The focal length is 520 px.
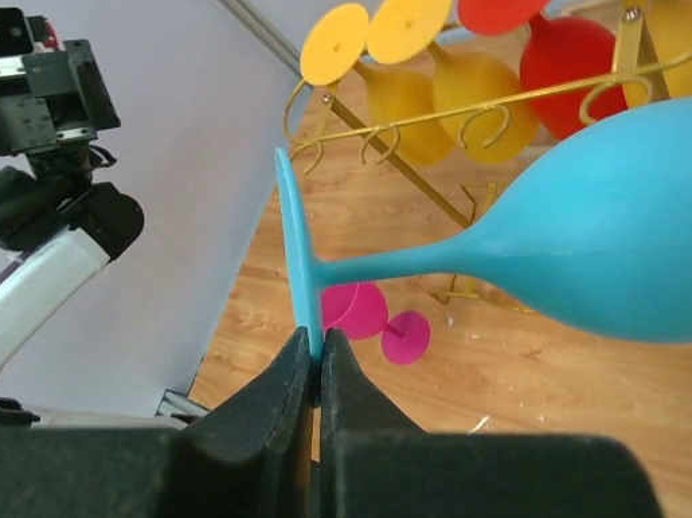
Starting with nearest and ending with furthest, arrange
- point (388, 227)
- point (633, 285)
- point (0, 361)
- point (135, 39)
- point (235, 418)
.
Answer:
point (235, 418)
point (633, 285)
point (0, 361)
point (388, 227)
point (135, 39)

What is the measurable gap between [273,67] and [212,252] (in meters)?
0.41

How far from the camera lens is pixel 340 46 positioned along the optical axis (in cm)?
44.0

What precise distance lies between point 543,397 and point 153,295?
2.292 feet

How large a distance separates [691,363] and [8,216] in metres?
0.66

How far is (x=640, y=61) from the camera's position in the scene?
0.917 ft

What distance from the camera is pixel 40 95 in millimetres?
453

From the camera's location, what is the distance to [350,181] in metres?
0.90

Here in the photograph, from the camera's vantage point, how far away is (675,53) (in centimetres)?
33.3

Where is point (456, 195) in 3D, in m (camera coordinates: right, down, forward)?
(0.156, -0.090, 0.743)

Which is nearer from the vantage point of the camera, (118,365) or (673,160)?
(673,160)

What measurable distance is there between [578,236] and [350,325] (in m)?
0.44

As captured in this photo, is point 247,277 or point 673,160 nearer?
point 673,160

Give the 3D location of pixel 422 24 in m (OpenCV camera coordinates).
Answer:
(0.055, -0.168, 0.379)

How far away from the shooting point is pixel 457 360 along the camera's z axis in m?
0.63

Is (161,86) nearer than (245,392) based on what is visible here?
No

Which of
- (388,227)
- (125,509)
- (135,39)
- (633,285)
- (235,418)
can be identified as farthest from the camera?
(135,39)

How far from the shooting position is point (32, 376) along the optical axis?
81.8 centimetres

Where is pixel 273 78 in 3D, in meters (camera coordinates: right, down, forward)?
(-0.153, -0.380, 1.108)

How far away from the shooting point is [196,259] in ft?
3.32

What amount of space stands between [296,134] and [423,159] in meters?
0.58

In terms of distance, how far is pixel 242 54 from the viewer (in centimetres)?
104.9

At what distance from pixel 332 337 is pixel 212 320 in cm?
95.8
